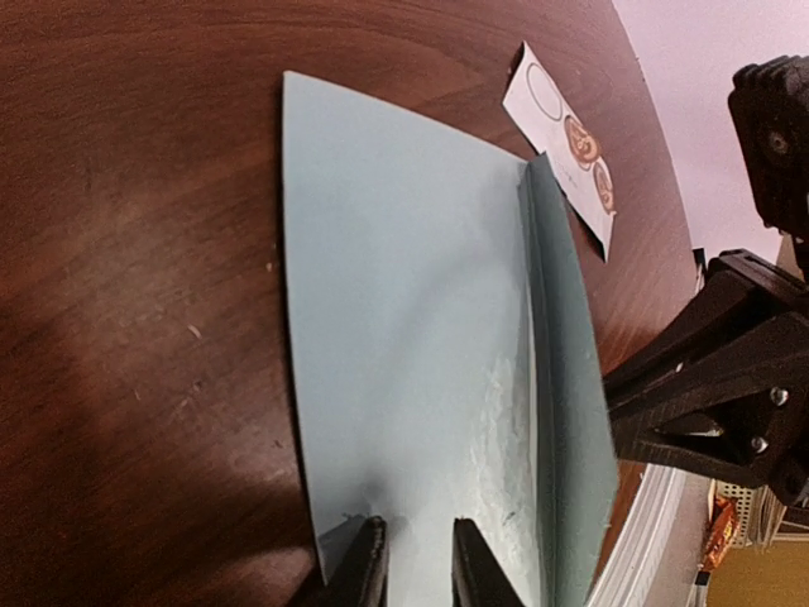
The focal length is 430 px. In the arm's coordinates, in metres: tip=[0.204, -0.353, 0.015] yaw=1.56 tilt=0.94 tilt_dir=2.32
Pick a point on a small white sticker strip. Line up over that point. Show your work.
Small white sticker strip: pixel (565, 133)
Spot straight below the gripper: (394, 528)
Gap right in the picture ≈ 0.109 m
Gap up in the picture ≈ 0.163 m
Picture right, in the arm's axes = (cos(yaw), sin(yaw)) = (cos(1.56), sin(1.56)) = (0.011, 1.000)
Picture up, in the arm's axes = (-sin(yaw), cos(yaw)) = (-1.000, 0.011)
Move = gap right * picture right + gap up * picture up = 0.109 * (0.011, 1.000) + 0.163 * (-1.000, 0.011) = (-0.162, 0.111) m
Target = tip + move = (0.204, -0.353) + (-0.162, 0.111) = (0.042, -0.242) m
Length of the move = sqrt((-0.162)^2 + 0.111^2) = 0.196 m
Lined up already (within 0.02 m)? 0.196 >= 0.02, so no
